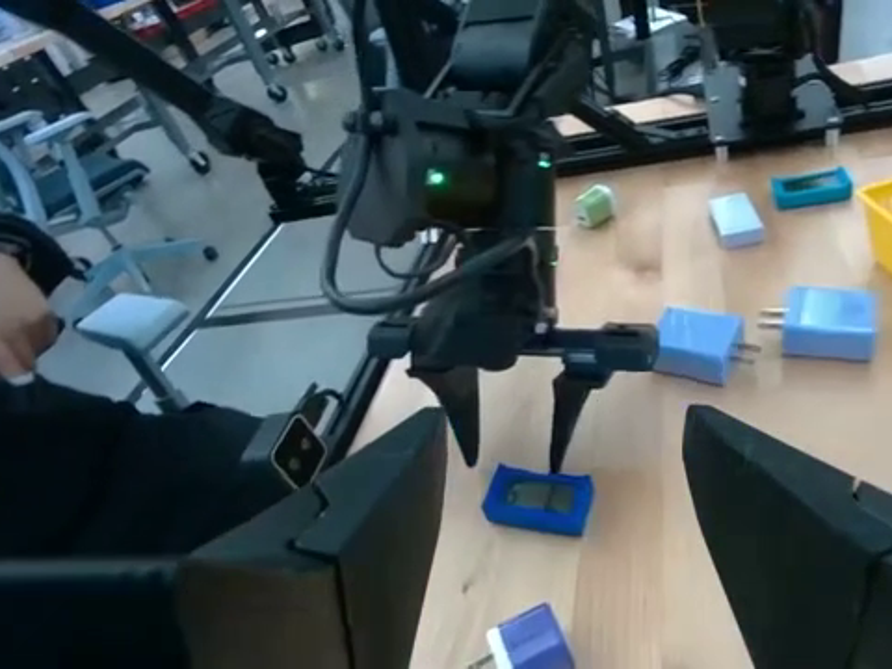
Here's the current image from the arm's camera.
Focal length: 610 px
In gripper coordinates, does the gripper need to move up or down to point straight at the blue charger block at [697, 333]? It's down in the gripper's frame.
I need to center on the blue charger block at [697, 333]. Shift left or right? Hmm, right.
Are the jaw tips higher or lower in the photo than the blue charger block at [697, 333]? In the photo, the jaw tips appear lower than the blue charger block at [697, 333].
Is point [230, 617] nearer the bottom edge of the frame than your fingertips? Yes.
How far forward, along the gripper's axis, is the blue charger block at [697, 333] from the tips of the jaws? Looks like 295 mm.
